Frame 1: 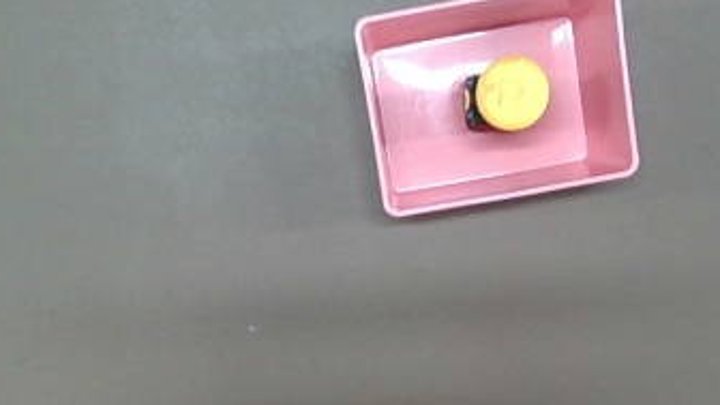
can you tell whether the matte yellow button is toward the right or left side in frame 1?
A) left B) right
B) right
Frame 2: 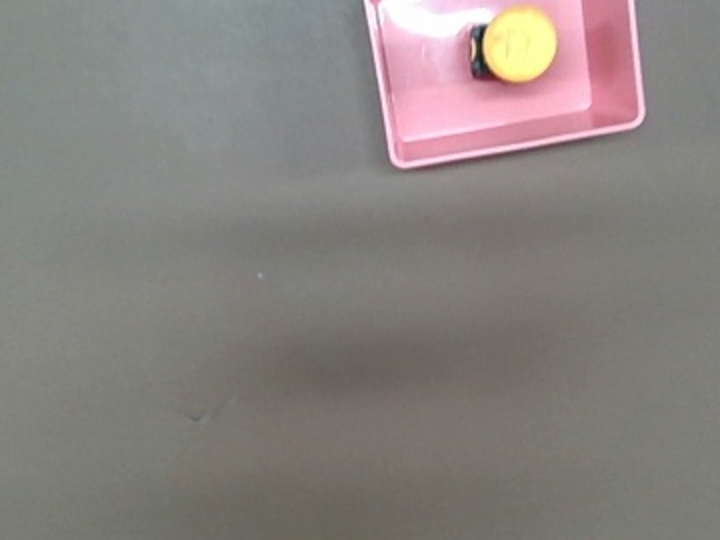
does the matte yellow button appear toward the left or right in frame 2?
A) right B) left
A) right
